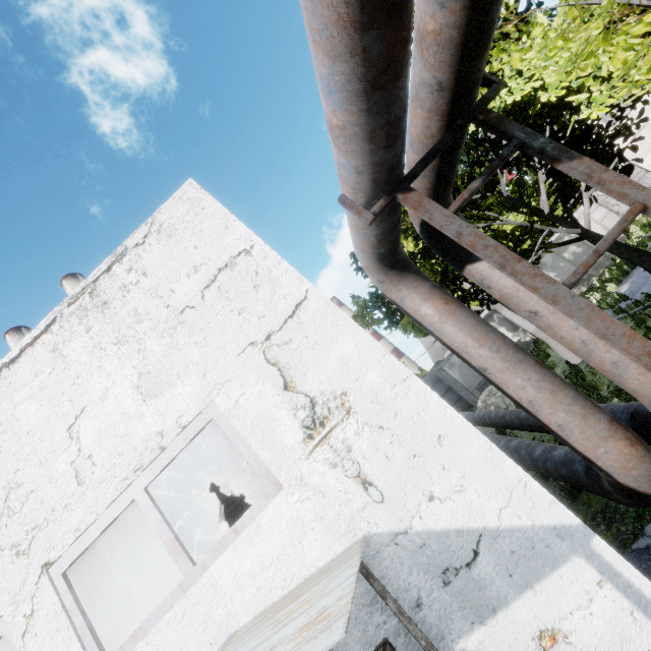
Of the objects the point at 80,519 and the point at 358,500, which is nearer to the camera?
the point at 358,500

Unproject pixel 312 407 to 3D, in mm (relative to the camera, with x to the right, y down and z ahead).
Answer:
(-144, 925, 3678)

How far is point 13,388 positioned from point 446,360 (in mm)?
20351

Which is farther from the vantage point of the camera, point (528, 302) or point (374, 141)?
point (528, 302)

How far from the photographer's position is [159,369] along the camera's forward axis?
4.17 meters

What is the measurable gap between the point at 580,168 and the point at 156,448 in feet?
16.5

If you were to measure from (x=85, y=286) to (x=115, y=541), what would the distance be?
9452 millimetres

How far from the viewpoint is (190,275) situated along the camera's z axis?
176 inches

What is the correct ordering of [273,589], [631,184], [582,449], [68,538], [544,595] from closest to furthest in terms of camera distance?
1. [631,184]
2. [544,595]
3. [273,589]
4. [582,449]
5. [68,538]

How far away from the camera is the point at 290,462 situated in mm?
3564

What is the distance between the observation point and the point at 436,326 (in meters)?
4.16

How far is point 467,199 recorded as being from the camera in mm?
2676

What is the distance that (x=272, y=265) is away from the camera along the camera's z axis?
4.26m

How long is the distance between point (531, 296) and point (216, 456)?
36.8ft

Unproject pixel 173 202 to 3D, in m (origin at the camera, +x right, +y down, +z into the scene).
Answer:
(-2.27, -1.83, 4.87)

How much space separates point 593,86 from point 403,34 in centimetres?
422

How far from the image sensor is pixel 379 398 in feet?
11.7

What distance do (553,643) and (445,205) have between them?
14.6 ft

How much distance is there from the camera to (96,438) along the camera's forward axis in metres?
4.08

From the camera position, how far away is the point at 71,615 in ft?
11.8

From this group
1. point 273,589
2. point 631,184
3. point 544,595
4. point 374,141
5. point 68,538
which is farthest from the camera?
point 68,538

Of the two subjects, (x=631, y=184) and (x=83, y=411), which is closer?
(x=631, y=184)

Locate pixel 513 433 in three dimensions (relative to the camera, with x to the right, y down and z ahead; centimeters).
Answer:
(657, 379, 1139)
